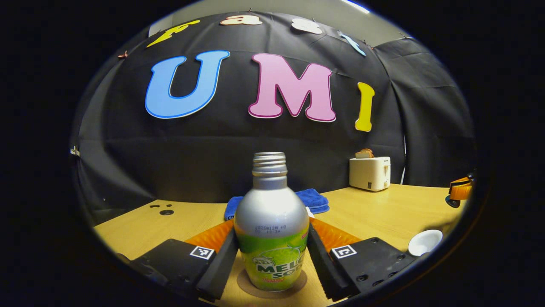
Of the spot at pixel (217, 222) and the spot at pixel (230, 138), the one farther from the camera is the spot at pixel (230, 138).
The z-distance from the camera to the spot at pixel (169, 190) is four hundred eighteen millimetres.
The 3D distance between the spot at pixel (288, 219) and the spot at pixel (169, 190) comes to five hundred fifty-two millimetres.
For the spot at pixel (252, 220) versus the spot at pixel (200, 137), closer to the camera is the spot at pixel (252, 220).
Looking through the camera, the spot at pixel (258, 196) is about ninety-five millimetres away.
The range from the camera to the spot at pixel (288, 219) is eighty-three millimetres.
